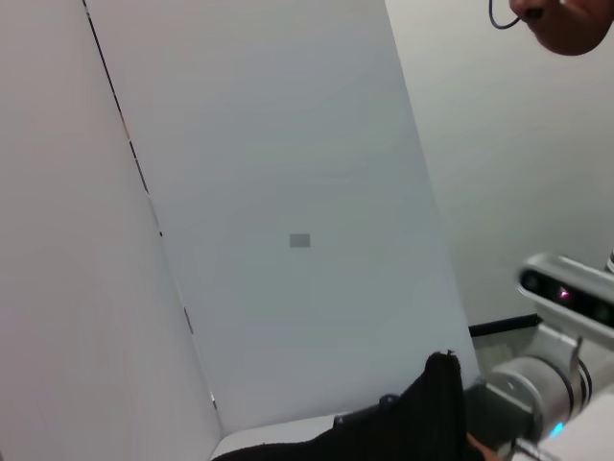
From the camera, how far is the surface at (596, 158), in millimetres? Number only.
2344
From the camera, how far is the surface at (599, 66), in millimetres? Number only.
2266
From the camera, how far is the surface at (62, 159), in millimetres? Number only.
708
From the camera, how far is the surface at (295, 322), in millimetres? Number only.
897
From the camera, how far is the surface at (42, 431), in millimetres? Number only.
563
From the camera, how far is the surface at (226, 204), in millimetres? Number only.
880
